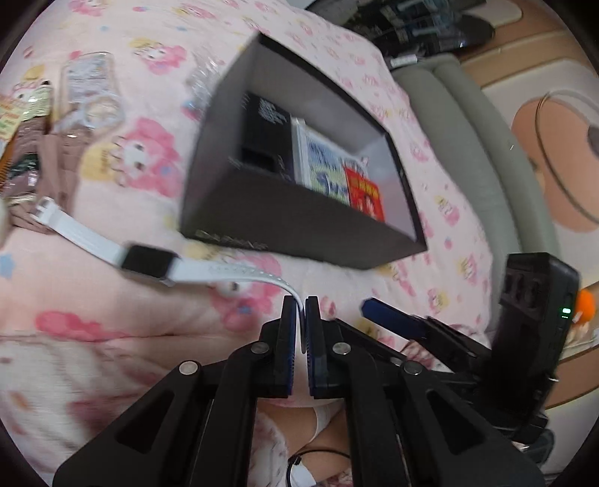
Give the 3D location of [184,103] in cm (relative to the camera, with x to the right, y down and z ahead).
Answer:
(-13.4, -16.6, 20.9)

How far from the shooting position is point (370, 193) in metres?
0.355

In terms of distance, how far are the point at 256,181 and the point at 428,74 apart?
151.9 cm

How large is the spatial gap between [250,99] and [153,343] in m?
0.274

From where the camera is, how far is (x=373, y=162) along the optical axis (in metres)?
0.401

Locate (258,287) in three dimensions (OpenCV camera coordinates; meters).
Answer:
(-0.036, 0.038, 0.203)

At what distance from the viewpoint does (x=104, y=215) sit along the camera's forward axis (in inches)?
5.21

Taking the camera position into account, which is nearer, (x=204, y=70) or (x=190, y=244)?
(x=190, y=244)

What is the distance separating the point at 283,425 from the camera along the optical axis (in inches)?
7.46

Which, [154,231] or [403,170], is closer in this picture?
[154,231]

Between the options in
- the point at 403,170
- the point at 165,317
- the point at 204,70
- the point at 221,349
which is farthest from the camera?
the point at 403,170

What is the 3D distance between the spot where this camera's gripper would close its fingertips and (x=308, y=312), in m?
0.028

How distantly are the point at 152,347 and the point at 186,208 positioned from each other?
115 mm

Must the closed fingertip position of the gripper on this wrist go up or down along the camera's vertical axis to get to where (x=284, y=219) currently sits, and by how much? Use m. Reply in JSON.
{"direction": "up", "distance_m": 0.054}

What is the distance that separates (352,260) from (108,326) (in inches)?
10.67

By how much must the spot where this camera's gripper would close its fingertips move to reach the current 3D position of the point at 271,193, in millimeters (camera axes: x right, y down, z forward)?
(-16, -66, 9)

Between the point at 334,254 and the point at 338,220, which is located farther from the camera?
the point at 334,254

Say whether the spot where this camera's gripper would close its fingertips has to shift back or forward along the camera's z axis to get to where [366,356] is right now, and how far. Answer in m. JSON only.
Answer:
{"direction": "back", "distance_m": 0.059}

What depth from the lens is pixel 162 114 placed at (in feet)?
0.610

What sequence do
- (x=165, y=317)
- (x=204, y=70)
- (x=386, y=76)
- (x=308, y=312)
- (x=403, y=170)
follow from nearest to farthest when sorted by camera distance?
(x=308, y=312) → (x=165, y=317) → (x=204, y=70) → (x=403, y=170) → (x=386, y=76)

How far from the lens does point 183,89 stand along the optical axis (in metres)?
0.211

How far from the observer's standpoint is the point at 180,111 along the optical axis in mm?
203

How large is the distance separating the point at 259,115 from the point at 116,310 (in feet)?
0.803

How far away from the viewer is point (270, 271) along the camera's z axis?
0.724ft

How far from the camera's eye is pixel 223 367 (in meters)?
0.071

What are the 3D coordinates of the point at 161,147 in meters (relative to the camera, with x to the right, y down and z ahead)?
(-0.132, -0.094, 0.180)

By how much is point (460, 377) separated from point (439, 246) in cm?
50.1
